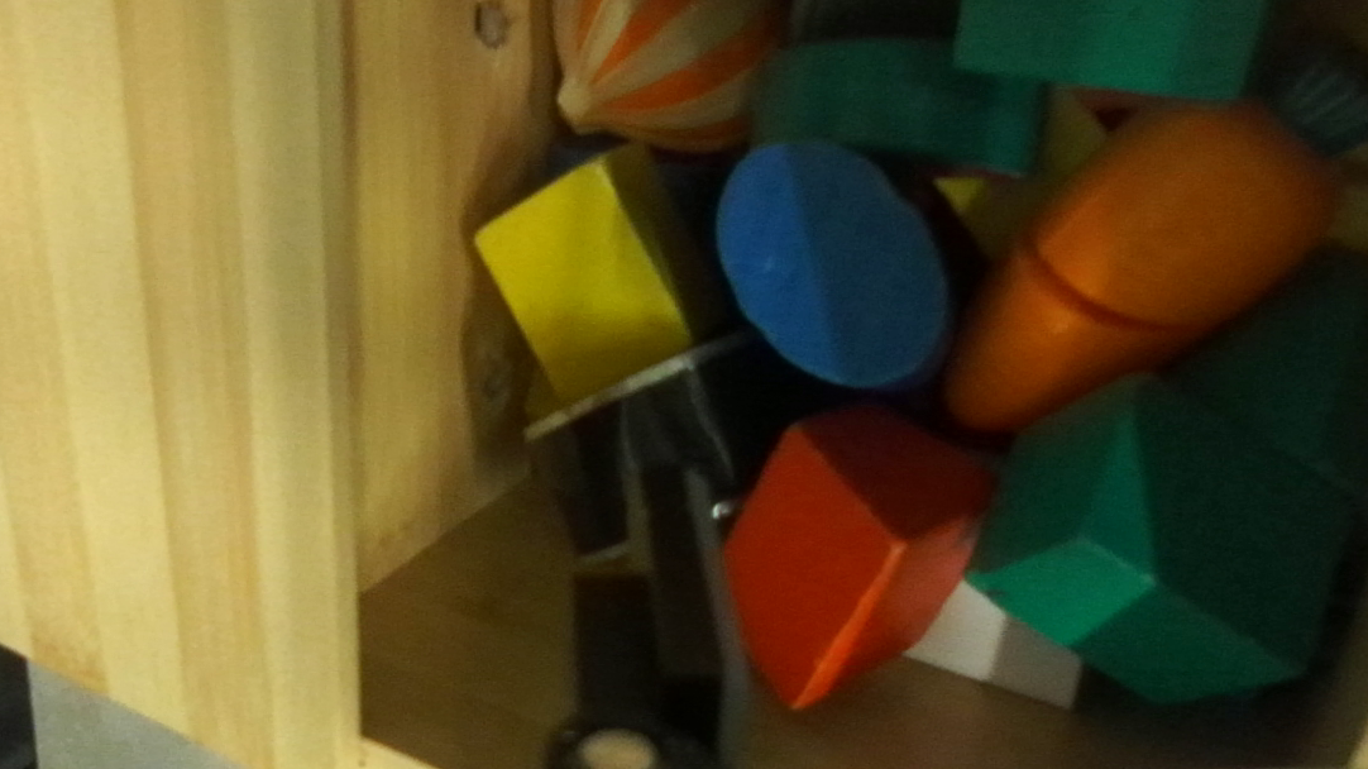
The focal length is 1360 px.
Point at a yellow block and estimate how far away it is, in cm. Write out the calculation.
Pixel: (589, 253)
Endpoints: (514, 317), (686, 231)
Span in pixels = √((686 − 514)² + (317 − 231)²) = 192 px
True span ≈ 3.5 cm
Depth = focal length × true span ÷ span in pixels = 1360 × 3.5 ÷ 192 = 24.8 cm
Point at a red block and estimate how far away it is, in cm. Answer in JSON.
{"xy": [851, 543], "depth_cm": 21.0}
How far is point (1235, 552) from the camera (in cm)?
17.9
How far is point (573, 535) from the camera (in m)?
0.273
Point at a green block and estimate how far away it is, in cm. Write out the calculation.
Pixel: (867, 91)
Endpoints: (762, 80), (1043, 114)
Span in pixels = √((1043 − 762)² + (114 − 80)²) = 283 px
True span ≈ 4.5 cm
Depth = focal length × true span ÷ span in pixels = 1360 × 4.5 ÷ 283 = 21.6 cm
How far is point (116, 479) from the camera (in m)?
0.243
